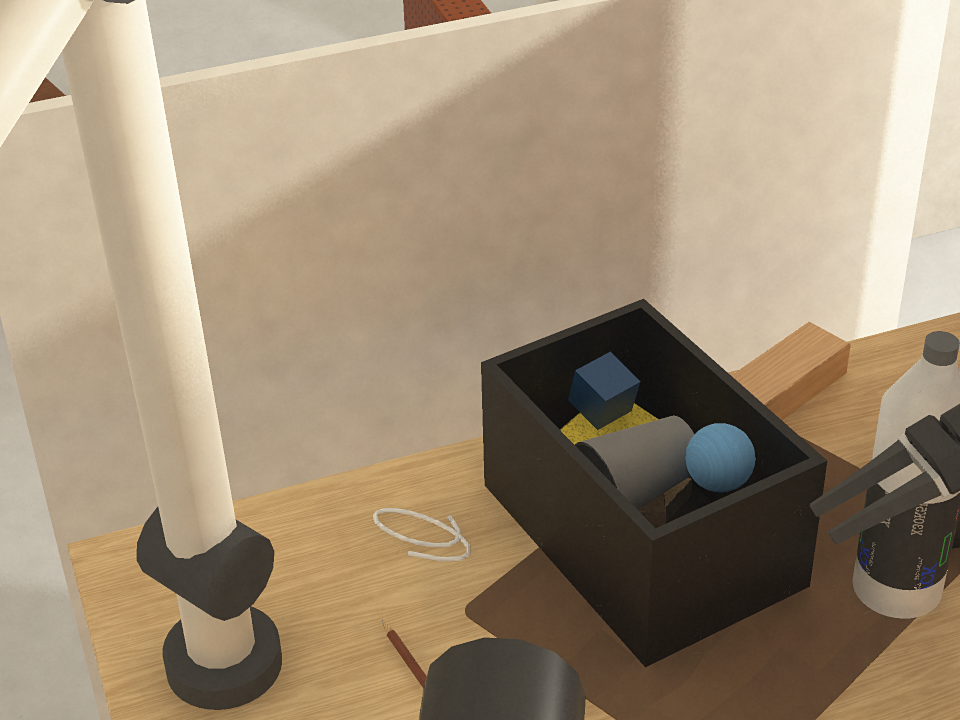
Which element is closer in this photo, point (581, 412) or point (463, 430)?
point (581, 412)

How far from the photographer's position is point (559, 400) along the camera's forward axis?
182.8cm

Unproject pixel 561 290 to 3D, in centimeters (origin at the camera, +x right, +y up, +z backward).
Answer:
(9.7, 8.3, -206.8)

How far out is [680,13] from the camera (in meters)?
1.890

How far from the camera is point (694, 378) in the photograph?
5.799 ft

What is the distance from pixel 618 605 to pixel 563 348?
28.2cm

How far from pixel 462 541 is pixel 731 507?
1.072 ft

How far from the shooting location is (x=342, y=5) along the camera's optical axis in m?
4.600

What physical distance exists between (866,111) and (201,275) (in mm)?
814

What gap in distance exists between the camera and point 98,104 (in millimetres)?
1233

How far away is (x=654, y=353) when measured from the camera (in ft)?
5.983

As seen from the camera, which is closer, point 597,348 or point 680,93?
point 597,348

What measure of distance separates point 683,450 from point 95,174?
674mm

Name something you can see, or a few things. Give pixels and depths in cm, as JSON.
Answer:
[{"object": "ball", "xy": [720, 457], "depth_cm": 164.0}]

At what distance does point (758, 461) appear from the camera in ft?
5.618

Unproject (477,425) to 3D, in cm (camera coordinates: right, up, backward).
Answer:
(-0.3, -8.1, -215.1)

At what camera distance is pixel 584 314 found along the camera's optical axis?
2.103 m

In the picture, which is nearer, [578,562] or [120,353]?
[578,562]
